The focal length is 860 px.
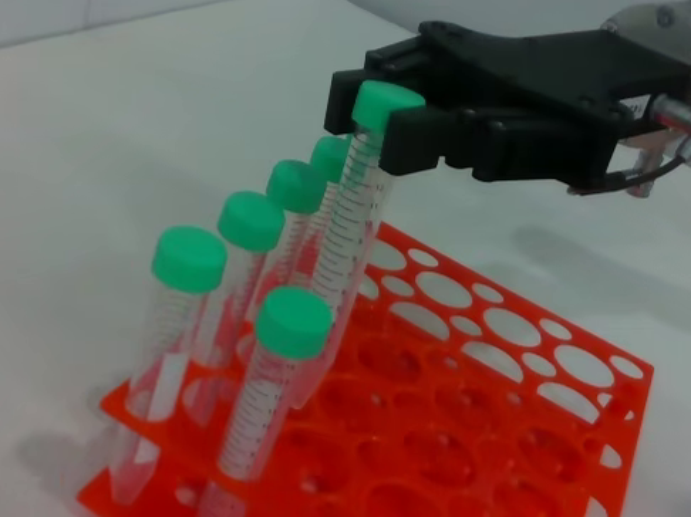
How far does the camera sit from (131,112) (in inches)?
22.22

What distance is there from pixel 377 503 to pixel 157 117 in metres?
0.360

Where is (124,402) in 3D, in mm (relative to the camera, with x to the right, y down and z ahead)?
(-72, 47, 279)

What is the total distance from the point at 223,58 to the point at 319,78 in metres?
0.083

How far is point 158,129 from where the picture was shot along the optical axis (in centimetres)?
55.9

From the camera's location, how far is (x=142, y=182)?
50.1cm

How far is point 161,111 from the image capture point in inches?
22.90

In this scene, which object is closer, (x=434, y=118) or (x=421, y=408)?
(x=434, y=118)

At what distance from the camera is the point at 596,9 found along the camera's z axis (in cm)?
86.3

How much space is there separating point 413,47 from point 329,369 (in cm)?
12.4

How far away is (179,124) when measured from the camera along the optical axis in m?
0.577

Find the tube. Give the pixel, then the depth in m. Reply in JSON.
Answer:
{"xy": [349, 236], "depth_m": 0.295}

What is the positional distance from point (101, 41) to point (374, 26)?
344 mm

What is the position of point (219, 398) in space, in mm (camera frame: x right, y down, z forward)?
(-46, 52, 317)

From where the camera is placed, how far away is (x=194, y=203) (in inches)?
19.72

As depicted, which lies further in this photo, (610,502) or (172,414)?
(610,502)

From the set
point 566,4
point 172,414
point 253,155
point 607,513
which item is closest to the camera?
point 172,414

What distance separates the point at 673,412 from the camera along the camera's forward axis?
1.619 ft
